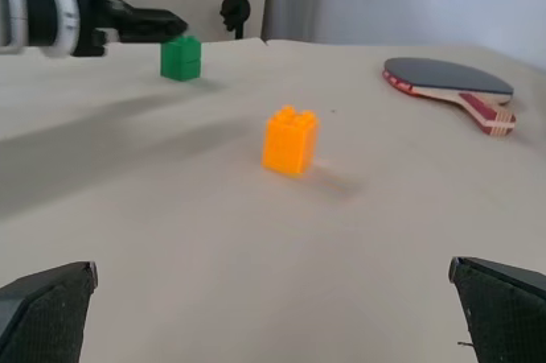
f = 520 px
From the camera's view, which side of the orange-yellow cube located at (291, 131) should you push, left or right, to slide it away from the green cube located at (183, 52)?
left
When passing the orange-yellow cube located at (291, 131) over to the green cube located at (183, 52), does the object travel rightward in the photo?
no
